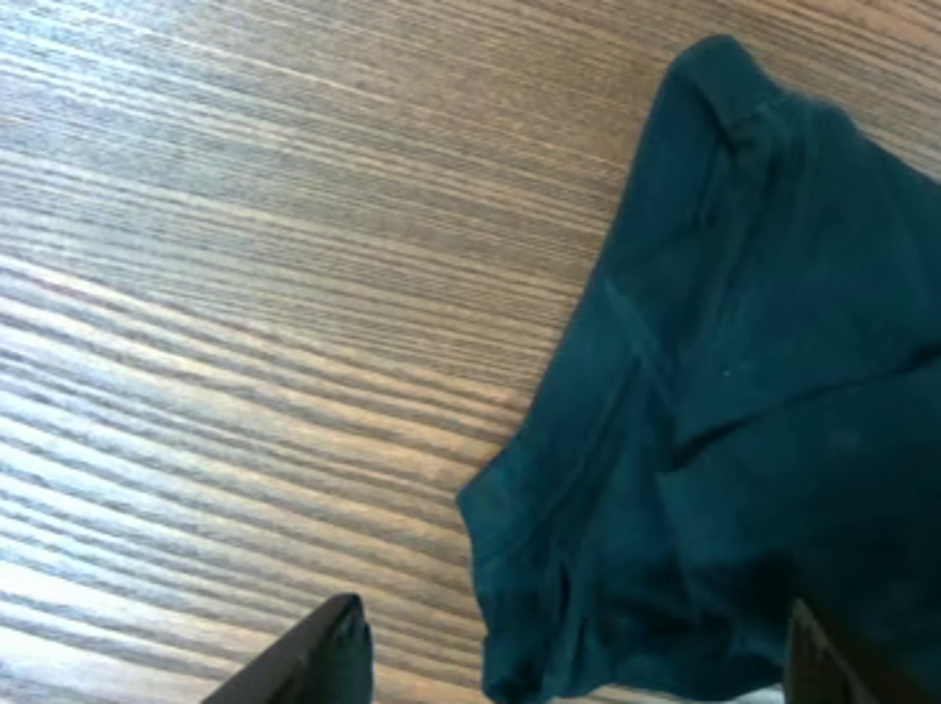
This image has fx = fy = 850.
Question: What's the spacing between the jaw tips and the dark fabric at (877, 415)?
Answer: 179 millimetres

